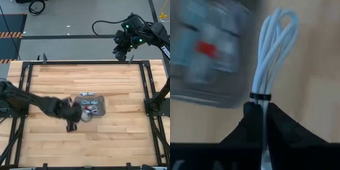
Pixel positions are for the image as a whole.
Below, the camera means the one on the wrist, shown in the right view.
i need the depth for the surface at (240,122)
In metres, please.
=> Roughly 0.078 m from the viewpoint.
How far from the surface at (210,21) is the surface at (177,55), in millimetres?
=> Somewhere around 78 mm.
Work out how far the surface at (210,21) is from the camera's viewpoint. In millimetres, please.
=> I'd estimate 274 mm.
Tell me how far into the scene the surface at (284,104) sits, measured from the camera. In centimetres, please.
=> The surface at (284,104) sits about 27.2 cm away.
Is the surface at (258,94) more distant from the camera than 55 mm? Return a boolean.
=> true
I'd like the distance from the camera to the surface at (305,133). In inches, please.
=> The depth is 2.7 in.
